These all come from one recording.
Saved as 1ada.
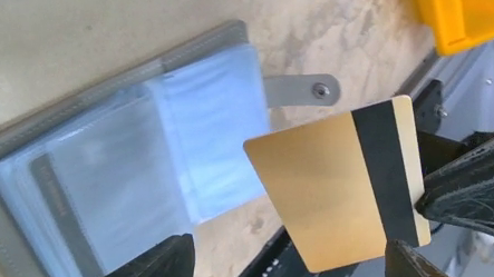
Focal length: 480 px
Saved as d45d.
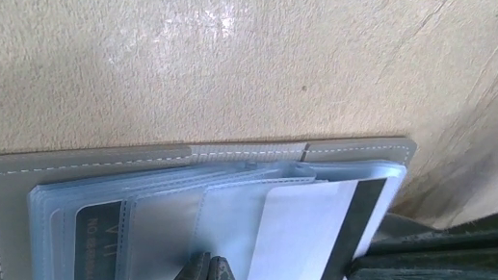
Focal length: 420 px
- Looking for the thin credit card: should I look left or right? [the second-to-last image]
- Right.
